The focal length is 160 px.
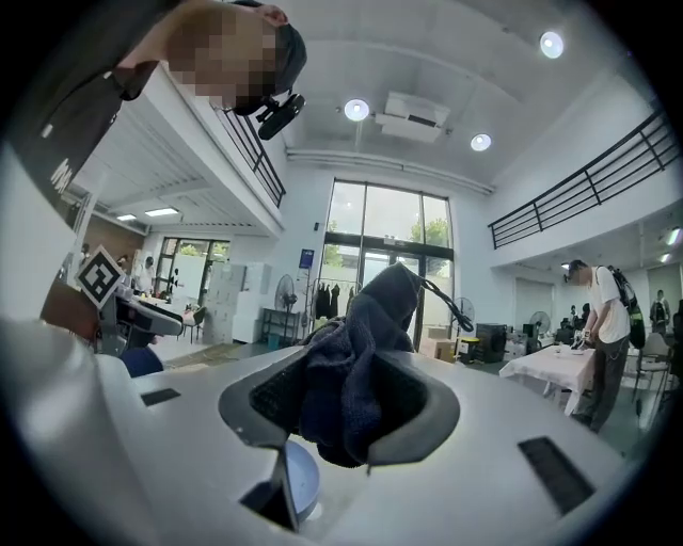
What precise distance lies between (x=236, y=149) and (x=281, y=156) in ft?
7.820

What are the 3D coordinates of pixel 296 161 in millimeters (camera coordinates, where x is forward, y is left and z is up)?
(4012, 1290, 3076)

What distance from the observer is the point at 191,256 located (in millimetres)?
3780

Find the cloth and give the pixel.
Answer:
(352,363)

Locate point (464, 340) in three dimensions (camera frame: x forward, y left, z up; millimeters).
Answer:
(2696, -2581, -1509)

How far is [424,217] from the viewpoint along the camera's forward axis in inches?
163.67

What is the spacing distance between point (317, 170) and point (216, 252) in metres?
3.688

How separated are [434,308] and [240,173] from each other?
481.6 cm

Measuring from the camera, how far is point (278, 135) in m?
3.069

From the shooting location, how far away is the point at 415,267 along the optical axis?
391.9 centimetres

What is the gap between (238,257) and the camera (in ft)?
11.733

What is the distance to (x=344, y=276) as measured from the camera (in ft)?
12.594

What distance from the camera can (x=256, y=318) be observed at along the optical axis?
291.2cm

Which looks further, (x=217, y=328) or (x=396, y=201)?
(x=396, y=201)

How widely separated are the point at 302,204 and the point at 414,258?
322.5 centimetres

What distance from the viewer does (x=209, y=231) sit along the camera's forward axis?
367.1 centimetres
